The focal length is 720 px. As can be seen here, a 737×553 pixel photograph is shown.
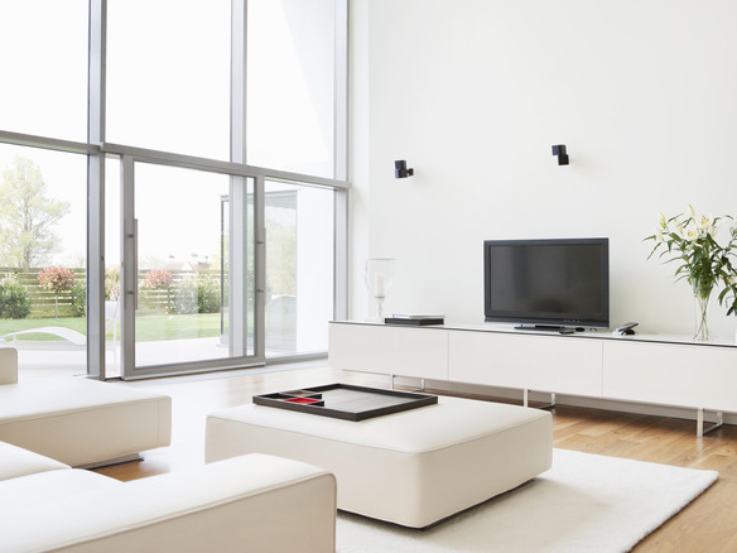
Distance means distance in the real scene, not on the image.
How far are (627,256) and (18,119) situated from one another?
4267 mm

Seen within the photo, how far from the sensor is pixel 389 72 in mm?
6131

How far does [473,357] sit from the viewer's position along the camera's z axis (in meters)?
4.79

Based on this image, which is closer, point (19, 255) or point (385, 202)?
point (19, 255)

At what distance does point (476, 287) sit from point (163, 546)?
177 inches

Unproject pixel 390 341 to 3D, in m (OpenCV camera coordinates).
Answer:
(0.16, 0.47, 5.24)

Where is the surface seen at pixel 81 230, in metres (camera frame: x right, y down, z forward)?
(-2.16, -0.35, 5.37)

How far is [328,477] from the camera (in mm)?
1446

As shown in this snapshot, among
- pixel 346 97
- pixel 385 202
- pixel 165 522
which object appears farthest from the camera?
pixel 346 97

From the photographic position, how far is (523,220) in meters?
5.25

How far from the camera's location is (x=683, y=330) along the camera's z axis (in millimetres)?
4516

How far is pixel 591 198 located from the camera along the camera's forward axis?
16.2ft

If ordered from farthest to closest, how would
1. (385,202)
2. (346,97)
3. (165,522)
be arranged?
(346,97), (385,202), (165,522)

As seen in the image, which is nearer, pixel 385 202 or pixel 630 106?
pixel 630 106

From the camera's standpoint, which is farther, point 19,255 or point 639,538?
point 19,255

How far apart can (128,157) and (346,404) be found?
3.59 metres

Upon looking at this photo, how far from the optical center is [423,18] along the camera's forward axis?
19.4ft

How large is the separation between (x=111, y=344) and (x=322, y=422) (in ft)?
11.4

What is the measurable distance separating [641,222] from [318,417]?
9.76ft

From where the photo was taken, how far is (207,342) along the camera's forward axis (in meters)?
6.25

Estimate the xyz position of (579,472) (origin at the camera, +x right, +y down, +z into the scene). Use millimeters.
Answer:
(867, 806, 3009)

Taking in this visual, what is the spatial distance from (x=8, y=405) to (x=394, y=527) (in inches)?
59.8

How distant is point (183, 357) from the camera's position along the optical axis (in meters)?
6.01
